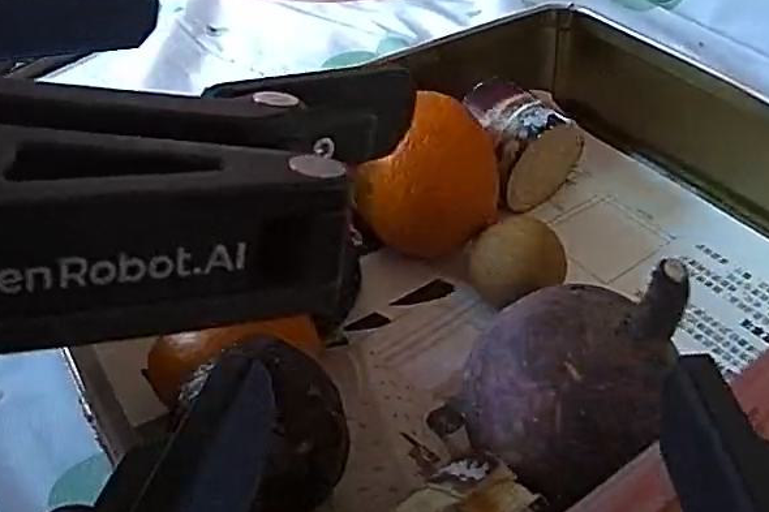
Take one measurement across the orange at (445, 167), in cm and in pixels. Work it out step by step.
Real span ≈ 4.3 cm
Edge pixels: (384, 243), (480, 126)
Apparent span = √((480 - 384)² + (243 - 126)²) = 151 px
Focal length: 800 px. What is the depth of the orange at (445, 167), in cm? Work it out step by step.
Distance = focal length · real span / apparent span = 800 · 4.3 / 151 = 22.8 cm
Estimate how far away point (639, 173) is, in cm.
26.9
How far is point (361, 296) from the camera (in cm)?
22.2
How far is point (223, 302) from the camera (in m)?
0.10
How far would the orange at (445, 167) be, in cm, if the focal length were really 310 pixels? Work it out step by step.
Distance = focal length · real span / apparent span = 310 · 4.3 / 151 = 8.8 cm
